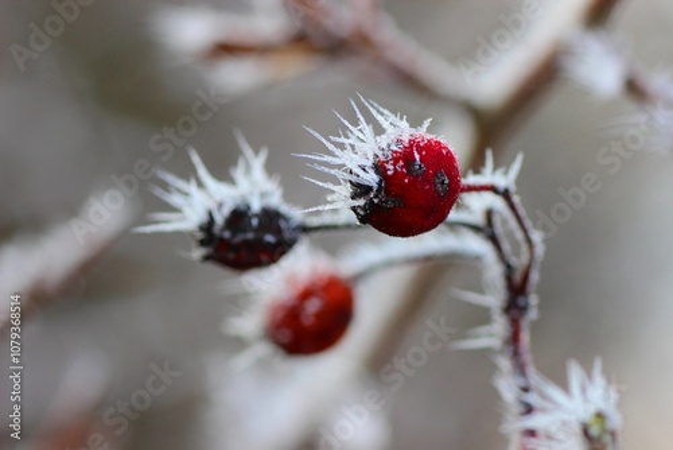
[INFO] the black shriveled berry at (249, 237) z-depth: 0.138 m
[INFO] camera range to the frosted red berry at (409, 187): 0.119 m
[INFO] camera depth of the spot at pixel (203, 253): 0.140 m
[INFO] the spot at pixel (267, 258) camera range: 0.139 m
[INFO] the frosted red berry at (409, 187) → the black shriveled berry at (249, 237) length: 0.025 m
[INFO] the spot at pixel (401, 167) depth value: 0.119 m
